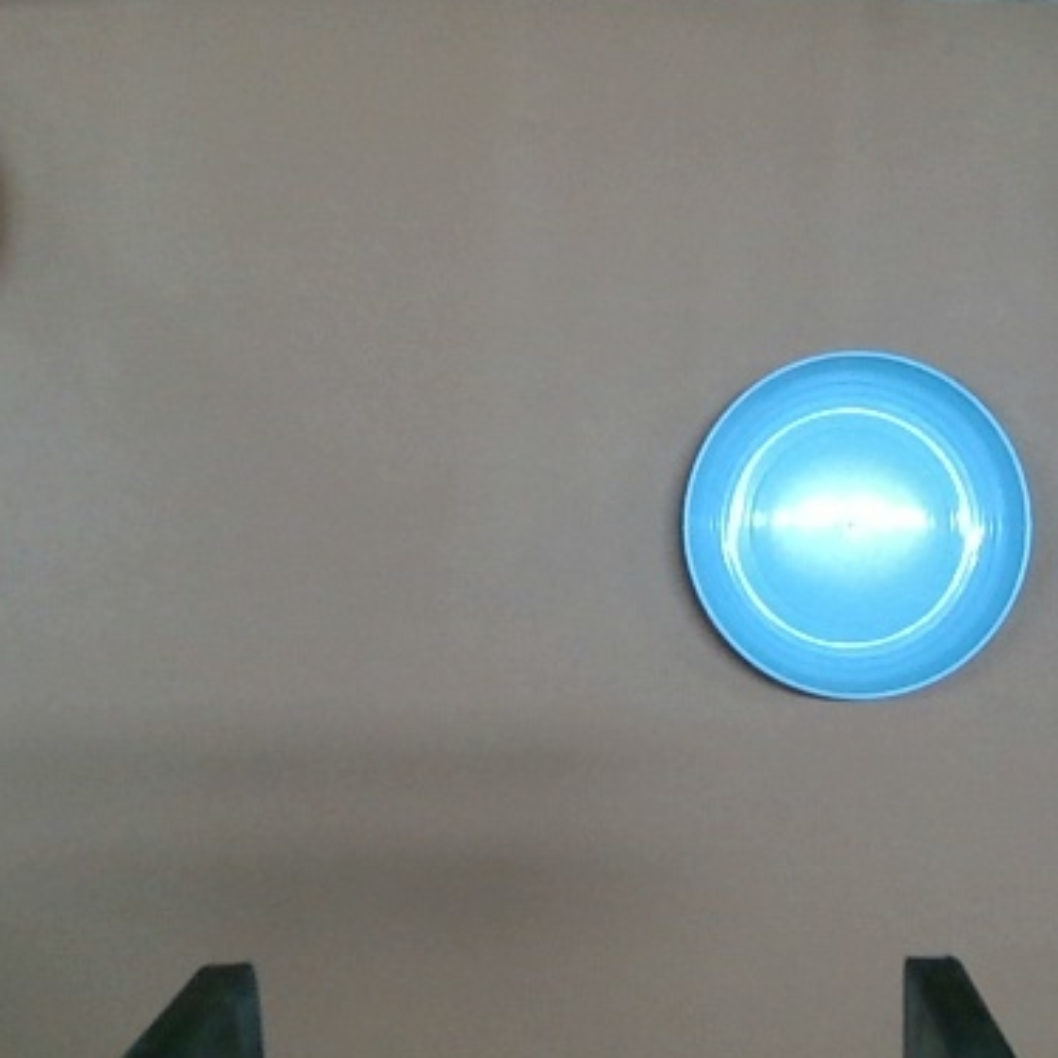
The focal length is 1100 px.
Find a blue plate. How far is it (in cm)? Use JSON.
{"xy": [855, 513], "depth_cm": 63.6}
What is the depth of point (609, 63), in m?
0.646
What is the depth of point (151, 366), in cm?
64.0
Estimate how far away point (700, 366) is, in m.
0.643
